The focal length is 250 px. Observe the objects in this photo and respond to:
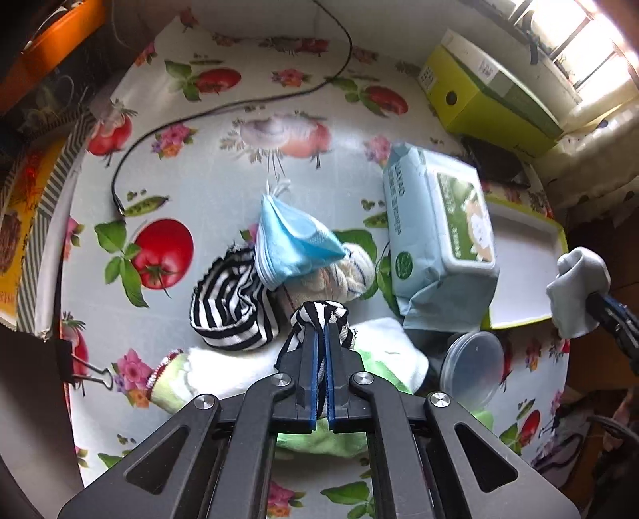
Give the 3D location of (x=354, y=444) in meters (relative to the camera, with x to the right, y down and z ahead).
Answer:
(0.028, 0.133, 0.149)

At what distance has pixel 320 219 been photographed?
0.224 m

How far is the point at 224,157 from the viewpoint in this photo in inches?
8.73

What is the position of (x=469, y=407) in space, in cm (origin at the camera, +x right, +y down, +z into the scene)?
(12.5, 11.5, 15.1)

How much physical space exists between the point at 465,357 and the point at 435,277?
6.9 centimetres

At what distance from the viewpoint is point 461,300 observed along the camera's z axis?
0.188 m

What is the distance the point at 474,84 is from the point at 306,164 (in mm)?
266

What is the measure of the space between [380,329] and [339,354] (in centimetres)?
9.9

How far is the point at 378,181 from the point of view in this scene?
246 millimetres

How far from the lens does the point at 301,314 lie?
13.1 centimetres

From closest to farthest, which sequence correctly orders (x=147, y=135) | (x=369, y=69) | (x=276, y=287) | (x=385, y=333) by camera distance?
(x=276, y=287)
(x=385, y=333)
(x=147, y=135)
(x=369, y=69)

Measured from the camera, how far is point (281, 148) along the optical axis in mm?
235

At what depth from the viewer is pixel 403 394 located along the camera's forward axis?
0.074 m

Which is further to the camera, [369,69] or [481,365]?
[369,69]

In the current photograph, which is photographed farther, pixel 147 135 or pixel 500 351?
pixel 147 135

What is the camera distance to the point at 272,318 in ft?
0.535

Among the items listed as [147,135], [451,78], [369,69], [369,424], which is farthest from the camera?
[369,69]

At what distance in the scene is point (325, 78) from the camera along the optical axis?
280 millimetres

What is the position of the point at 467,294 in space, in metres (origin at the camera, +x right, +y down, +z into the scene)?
(0.131, 0.023, 0.185)

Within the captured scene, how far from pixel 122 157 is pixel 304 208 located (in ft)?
0.753

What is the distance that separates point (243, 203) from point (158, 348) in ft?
0.504

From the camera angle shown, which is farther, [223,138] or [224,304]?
[223,138]

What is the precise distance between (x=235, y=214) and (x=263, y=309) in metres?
0.100
